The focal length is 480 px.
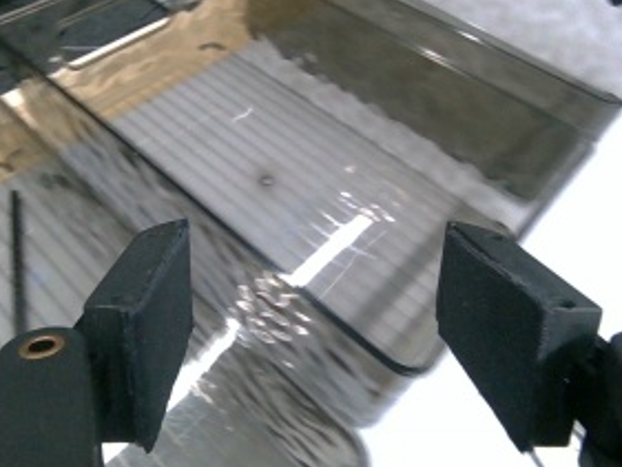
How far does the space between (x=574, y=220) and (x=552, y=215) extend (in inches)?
0.53

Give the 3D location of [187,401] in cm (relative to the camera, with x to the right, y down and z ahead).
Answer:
(-5.4, 7.4, 20.8)

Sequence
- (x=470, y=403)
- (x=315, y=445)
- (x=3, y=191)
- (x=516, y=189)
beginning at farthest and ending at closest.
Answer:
(x=516, y=189) → (x=3, y=191) → (x=470, y=403) → (x=315, y=445)

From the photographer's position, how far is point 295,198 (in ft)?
0.923

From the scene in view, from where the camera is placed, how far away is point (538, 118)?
0.776 ft

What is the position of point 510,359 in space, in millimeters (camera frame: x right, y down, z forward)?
(31, 20, 79)

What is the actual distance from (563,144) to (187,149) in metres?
0.205

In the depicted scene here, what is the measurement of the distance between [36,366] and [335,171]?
24.9cm

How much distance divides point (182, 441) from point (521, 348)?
16.5 centimetres

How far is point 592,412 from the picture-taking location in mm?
70

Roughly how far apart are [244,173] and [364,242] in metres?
0.082

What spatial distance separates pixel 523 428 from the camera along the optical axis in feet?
0.251

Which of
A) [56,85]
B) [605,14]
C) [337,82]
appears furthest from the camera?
[605,14]

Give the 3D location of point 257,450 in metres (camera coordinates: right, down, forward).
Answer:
(-0.023, 0.091, 0.201)

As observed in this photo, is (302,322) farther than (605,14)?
No

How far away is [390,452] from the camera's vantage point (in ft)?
0.688

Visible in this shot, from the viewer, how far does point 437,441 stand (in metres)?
0.215

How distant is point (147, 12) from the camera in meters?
0.298

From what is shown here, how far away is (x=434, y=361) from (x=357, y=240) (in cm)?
12.1

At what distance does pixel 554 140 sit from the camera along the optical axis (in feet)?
0.779

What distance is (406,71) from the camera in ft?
0.910

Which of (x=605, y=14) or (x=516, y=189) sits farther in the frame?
(x=605, y=14)

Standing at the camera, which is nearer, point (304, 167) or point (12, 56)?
point (12, 56)
